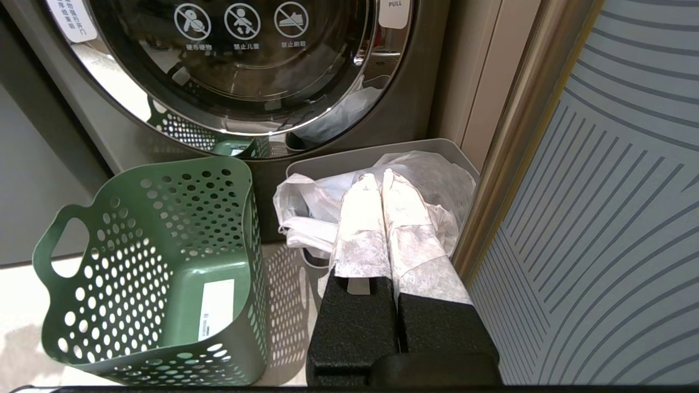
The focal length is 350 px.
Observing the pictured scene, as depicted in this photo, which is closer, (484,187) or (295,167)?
(484,187)

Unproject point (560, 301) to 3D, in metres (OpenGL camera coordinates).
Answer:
(0.195, -0.097, -0.326)

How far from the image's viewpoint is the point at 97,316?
1.901 ft

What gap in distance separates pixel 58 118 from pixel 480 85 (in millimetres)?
784

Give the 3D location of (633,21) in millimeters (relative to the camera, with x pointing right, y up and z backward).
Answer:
(179, 112, -223)

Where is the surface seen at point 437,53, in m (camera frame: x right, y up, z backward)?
(0.154, 0.258, -0.628)

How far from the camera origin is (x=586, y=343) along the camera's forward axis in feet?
0.978

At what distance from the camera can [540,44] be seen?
0.260m

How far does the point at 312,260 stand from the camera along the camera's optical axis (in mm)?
555

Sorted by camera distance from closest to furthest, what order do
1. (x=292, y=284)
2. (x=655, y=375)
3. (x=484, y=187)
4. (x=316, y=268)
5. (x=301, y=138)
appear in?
(x=655, y=375)
(x=484, y=187)
(x=316, y=268)
(x=301, y=138)
(x=292, y=284)

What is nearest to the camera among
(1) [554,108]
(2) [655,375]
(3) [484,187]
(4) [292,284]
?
(2) [655,375]

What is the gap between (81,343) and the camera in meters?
0.533

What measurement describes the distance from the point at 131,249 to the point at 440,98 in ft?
2.269

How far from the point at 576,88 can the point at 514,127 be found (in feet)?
0.175

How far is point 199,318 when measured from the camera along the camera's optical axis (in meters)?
0.779

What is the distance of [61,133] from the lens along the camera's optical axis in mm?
671

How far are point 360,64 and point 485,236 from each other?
1.180 ft

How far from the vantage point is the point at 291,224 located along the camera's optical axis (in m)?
0.577

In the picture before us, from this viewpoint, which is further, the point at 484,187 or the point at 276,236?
the point at 276,236

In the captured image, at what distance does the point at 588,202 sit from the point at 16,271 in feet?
3.930

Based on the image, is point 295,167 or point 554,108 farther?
point 295,167

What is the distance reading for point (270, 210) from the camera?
0.851m

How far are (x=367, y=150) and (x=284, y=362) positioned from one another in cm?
46.2
